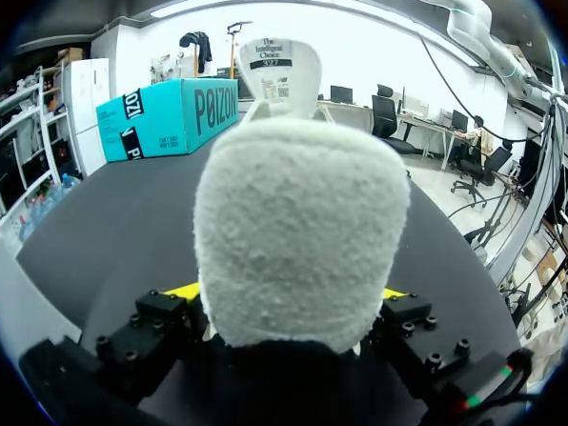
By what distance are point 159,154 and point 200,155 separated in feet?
0.347

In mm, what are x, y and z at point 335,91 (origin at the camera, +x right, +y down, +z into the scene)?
(763, -1766, 2480)

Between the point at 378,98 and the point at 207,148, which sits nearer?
the point at 207,148

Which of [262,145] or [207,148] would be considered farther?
[207,148]

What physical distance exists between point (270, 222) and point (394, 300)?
0.065 m

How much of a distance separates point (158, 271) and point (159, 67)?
3774 millimetres

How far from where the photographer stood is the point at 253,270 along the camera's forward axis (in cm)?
4.9

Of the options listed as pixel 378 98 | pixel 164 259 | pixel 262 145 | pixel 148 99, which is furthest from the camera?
pixel 378 98

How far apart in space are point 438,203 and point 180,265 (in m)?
2.335

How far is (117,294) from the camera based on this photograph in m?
0.110

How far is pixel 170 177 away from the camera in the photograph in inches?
10.83

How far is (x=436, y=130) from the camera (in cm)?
237.2

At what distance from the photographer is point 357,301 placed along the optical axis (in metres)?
0.052

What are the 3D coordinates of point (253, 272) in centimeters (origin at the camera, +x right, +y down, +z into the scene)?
(-0.8, 1.5, 4.9)

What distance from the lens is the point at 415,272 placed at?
14.5 cm

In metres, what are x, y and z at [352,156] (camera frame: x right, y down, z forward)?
(0.015, -0.012, 0.042)

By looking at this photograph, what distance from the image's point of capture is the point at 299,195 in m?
0.043

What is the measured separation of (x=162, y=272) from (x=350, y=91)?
10.410ft

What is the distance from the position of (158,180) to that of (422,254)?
1.186 feet

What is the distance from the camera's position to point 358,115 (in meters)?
2.880

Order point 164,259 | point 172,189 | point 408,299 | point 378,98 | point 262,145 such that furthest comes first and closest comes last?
point 378,98
point 172,189
point 164,259
point 408,299
point 262,145

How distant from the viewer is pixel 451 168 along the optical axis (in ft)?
9.233

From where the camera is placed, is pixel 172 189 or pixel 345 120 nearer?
pixel 172 189
